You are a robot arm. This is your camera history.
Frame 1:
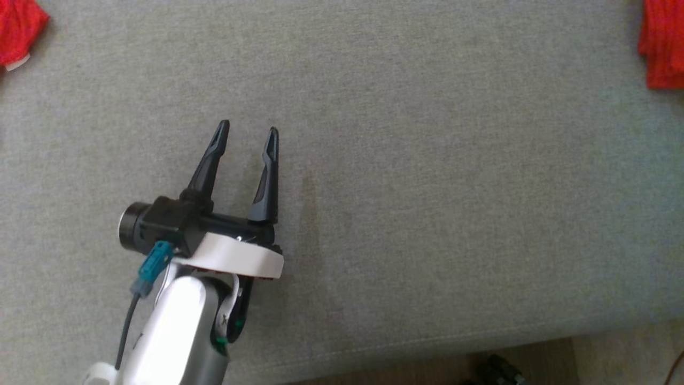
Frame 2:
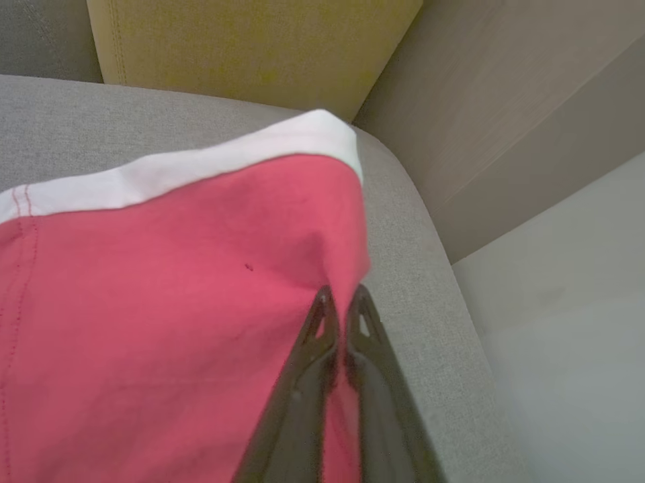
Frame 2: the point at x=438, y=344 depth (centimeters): 25
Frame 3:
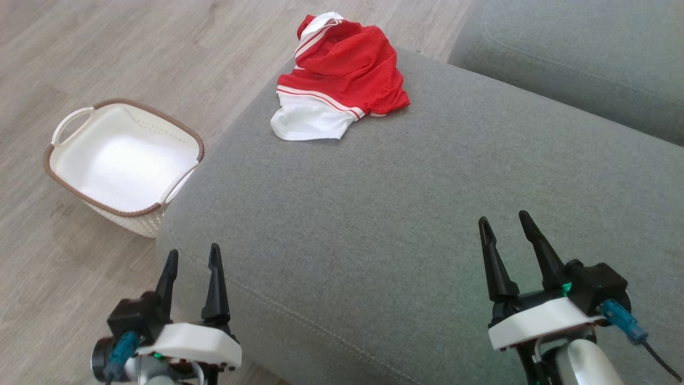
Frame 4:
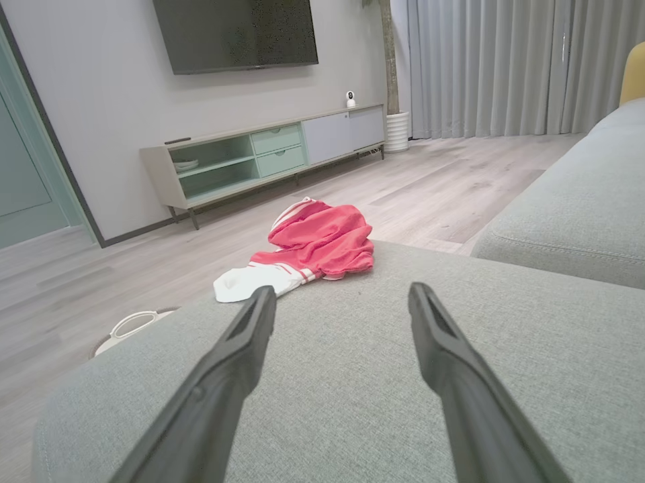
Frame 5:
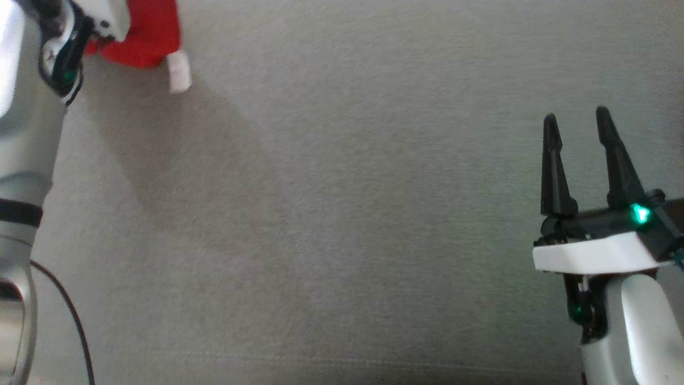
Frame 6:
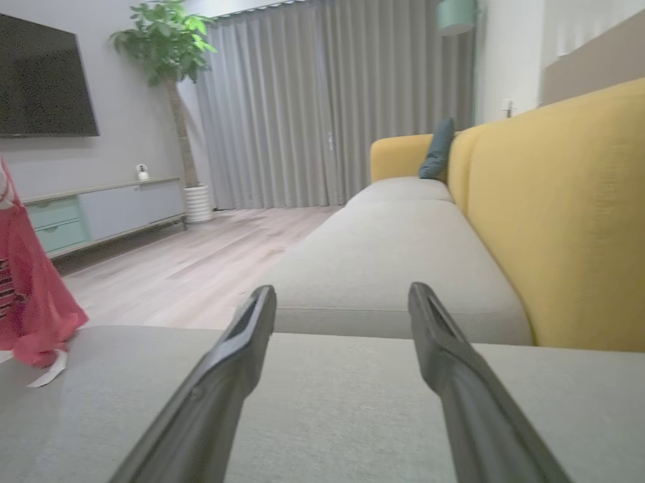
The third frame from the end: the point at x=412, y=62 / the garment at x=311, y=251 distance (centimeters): 408
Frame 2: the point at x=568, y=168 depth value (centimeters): 30
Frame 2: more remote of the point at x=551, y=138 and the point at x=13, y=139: point at x=551, y=138
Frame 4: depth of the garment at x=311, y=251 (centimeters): 47
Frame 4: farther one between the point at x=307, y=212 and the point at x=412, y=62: point at x=412, y=62
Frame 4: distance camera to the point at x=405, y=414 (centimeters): 21
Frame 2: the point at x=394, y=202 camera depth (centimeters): 32
